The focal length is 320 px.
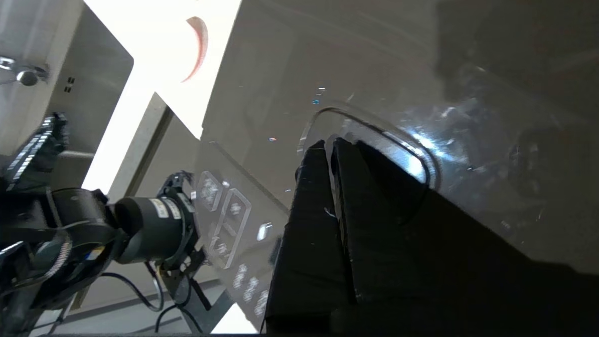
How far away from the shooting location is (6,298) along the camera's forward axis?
0.33 m

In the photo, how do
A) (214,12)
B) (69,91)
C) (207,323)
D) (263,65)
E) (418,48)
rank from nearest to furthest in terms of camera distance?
(418,48) < (263,65) < (207,323) < (214,12) < (69,91)

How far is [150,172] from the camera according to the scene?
28.78 inches

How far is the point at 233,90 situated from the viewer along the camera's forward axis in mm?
218

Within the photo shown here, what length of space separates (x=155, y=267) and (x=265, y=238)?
330 mm

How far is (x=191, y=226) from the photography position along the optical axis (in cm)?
44.3

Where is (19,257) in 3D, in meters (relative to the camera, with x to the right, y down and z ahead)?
(-0.255, 0.081, 0.304)

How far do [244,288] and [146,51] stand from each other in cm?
59.3

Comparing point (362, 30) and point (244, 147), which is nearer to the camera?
point (362, 30)

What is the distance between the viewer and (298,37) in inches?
7.15

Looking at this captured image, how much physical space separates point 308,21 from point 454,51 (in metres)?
0.09

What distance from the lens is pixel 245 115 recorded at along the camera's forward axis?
20.9cm

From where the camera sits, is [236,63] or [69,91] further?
[69,91]

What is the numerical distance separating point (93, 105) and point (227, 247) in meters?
1.06

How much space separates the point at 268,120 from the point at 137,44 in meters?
0.61

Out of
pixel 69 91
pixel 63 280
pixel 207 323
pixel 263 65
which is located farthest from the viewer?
pixel 69 91

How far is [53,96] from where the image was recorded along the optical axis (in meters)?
0.97

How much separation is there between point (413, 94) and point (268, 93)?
0.09 metres

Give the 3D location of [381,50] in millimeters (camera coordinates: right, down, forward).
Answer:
(37, -54, 145)

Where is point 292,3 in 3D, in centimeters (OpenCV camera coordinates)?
(-0.3, -9.5, 18.6)

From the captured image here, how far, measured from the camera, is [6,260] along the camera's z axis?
0.982 feet

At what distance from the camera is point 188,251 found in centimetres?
44.3

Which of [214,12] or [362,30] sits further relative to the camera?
[214,12]
